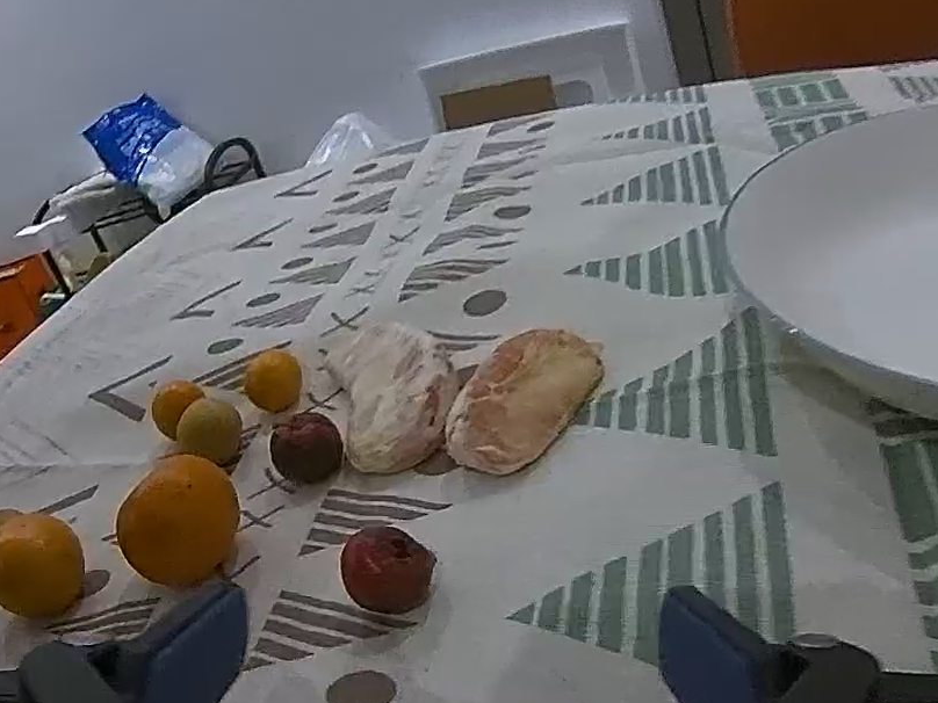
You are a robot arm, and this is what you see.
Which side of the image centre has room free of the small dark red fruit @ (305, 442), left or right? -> right
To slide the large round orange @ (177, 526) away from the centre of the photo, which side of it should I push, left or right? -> right
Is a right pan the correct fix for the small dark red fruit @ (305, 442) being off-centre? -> no
